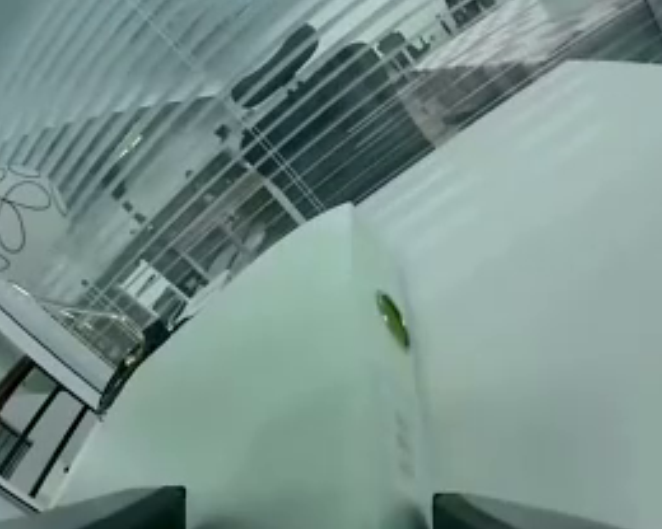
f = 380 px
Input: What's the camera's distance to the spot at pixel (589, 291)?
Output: 13.7cm.
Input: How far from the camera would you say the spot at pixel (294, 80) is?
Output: 40.8cm.
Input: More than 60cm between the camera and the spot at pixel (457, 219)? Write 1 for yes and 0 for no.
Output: 0
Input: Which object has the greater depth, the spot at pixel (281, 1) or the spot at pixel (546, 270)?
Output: The spot at pixel (281, 1).
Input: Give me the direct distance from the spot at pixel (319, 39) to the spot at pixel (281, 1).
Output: 5.7cm.
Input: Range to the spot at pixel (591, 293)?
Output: 13.5cm.
